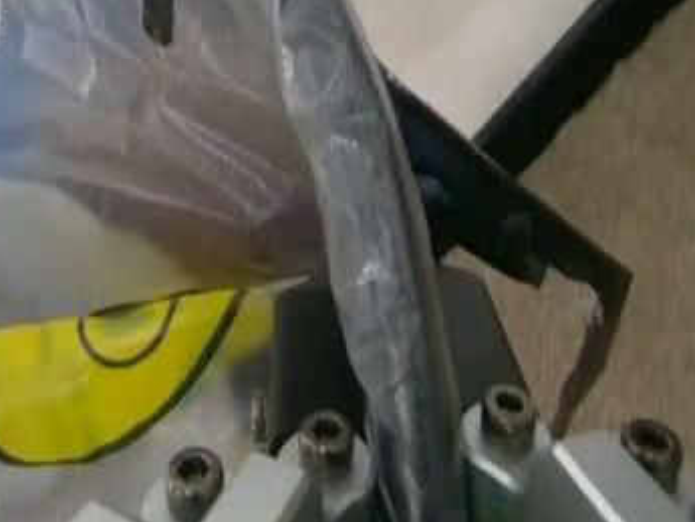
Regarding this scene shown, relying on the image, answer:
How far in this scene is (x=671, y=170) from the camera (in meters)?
0.450

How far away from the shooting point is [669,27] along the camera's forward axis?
0.491 metres

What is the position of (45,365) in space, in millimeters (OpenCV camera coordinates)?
(-57, 15, 119)

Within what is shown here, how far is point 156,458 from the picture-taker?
12.5cm

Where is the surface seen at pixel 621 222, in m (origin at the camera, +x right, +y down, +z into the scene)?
(0.183, -0.020, 0.459)

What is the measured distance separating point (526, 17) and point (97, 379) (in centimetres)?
41.6

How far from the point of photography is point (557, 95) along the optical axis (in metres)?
0.503

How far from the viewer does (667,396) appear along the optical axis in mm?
395

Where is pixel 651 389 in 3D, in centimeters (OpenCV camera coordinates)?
(17.8, 5.7, 40.3)

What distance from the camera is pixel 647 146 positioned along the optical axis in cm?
46.6

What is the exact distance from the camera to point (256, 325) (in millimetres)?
125

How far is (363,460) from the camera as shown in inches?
3.52

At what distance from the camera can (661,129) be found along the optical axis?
0.465 metres
